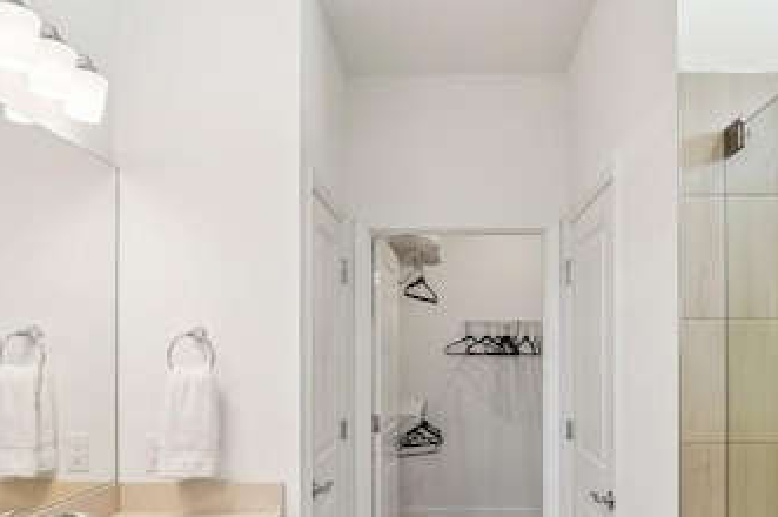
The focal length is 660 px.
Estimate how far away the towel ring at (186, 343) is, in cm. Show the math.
Endpoints: (165, 352), (215, 352)
Real size ≈ 16.6 cm
Apparent size = 215 - 165 = 50 px
Depth = focal length × real size / apparent size = 660 × 16.6 / 50 = 219.1 cm
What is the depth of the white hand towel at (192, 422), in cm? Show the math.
Endpoints: (192, 367), (189, 479)
Real size ≈ 35.2 cm
Apparent size = √((192 - 189)² + (479 - 367)²) = 112 px
Depth = focal length × real size / apparent size = 660 × 35.2 / 112 = 207.4 cm
